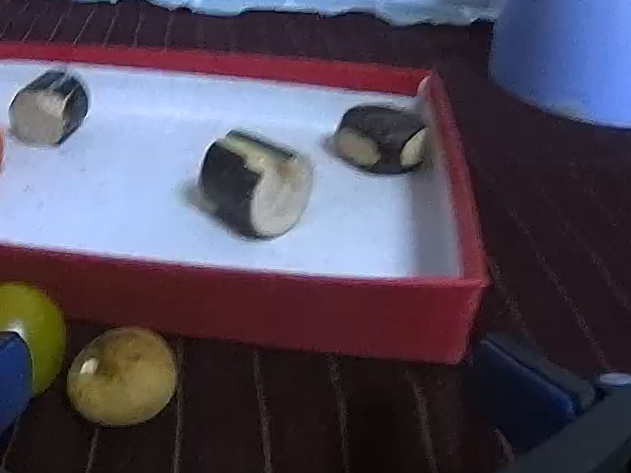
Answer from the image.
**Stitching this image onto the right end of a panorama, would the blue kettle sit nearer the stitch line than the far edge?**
No

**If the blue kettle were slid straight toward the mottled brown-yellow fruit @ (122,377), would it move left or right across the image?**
Left

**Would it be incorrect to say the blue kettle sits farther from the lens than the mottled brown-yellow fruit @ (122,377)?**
No

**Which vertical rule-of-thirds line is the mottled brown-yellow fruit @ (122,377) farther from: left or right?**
Right

